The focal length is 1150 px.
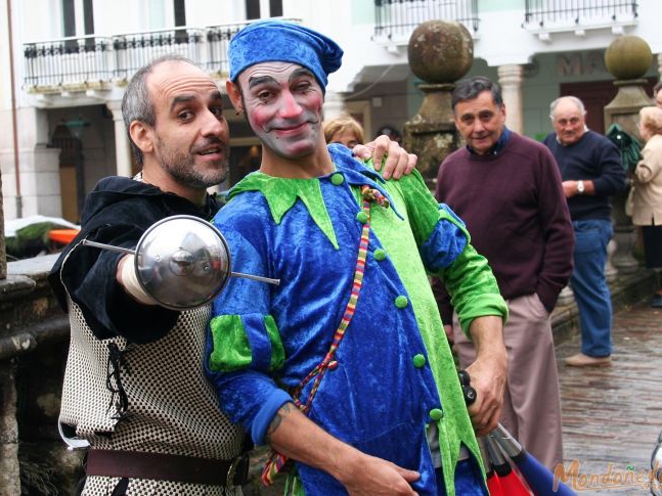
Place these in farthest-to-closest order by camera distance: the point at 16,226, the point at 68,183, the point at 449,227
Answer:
1. the point at 68,183
2. the point at 16,226
3. the point at 449,227

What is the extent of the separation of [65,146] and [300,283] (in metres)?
30.7

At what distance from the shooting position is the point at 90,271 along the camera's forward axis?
2304 mm

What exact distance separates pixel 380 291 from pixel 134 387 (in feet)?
1.92

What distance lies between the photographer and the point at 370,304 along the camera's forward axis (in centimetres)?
250

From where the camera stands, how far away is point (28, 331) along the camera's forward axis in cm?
332

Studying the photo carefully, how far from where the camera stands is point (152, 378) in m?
2.56

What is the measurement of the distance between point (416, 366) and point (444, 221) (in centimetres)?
57

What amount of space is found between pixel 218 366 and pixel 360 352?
0.31 meters

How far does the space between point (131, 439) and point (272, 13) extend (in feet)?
86.3

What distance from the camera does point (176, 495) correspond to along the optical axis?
265 cm

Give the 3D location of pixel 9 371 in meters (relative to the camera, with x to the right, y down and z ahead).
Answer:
(-0.89, 0.34, 3.20)

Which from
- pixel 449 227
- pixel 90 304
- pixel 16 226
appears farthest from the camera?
pixel 16 226

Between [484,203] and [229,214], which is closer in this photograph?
[229,214]

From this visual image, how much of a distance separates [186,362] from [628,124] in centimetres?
1051

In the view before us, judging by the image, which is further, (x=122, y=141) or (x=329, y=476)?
(x=122, y=141)

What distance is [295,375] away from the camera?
8.25ft

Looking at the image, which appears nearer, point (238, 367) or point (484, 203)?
point (238, 367)

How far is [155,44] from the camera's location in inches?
1132

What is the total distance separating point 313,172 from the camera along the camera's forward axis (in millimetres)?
2677

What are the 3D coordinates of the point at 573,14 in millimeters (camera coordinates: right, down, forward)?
(5089, -4896, 24220)

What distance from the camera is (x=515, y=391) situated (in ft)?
17.7

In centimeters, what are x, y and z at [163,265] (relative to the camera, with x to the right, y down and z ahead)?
(-29, 3, 201)
